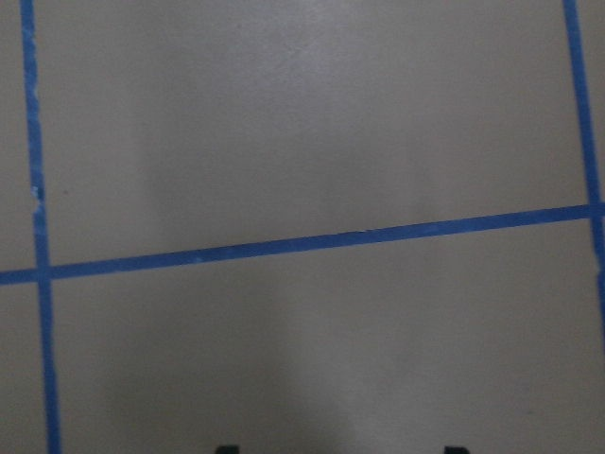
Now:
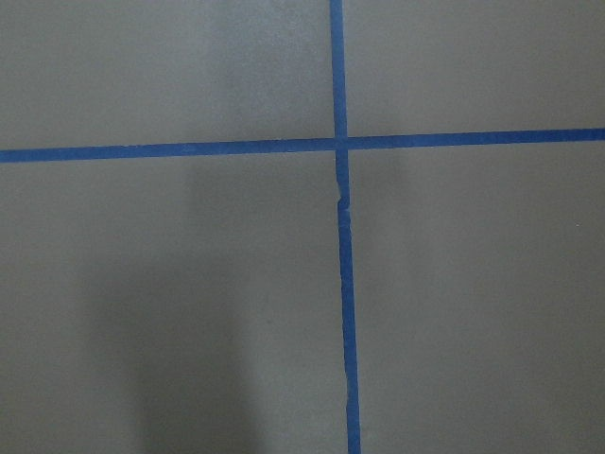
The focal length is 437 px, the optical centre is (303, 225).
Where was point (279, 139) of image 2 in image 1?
[527, 210]
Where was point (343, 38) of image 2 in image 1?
[585, 94]
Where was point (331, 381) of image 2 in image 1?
out of view
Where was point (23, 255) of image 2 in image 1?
[263, 359]
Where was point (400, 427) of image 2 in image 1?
out of view
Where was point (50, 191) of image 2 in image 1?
[286, 286]
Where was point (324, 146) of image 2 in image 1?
[574, 214]
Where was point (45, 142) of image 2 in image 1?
[276, 233]
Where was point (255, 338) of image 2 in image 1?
[522, 431]
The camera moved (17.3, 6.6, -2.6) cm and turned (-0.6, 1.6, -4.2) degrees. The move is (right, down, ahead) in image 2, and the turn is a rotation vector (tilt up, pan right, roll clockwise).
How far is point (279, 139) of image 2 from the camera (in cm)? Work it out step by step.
Match in image 1: (527, 210)
Lens distortion: small
Corrected for the turn = (527, 210) rotated by (0.6, -1.6, 4.2) degrees = (513, 221)
Parallax in x = 513 − 279 = 234 px
Pixels from centre = 513 − 303 = 210 px
Depth = (focal length × move right − pixels from centre × move ahead) / parallax = (437 × 17.3 − 210 × (-2.6)) / 234 = (7560.1 − (-546)) / 234 = 8106.1 / 234 = 34.6 cm
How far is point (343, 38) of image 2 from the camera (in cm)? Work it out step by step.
Match in image 1: (585, 94)
Lens distortion: small
Corrected for the turn = (585, 94) rotated by (0.6, -1.6, 4.2) degrees = (578, 112)
Parallax in x = 578 − 343 = 235 px
Pixels from centre = 578 − 303 = 275 px
Depth = (focal length × move right − pixels from centre × move ahead) / parallax = (437 × 17.3 − 275 × (-2.6)) / 235 = (7560.1 − (-715)) / 235 = 8275.1 / 235 = 35.2 cm
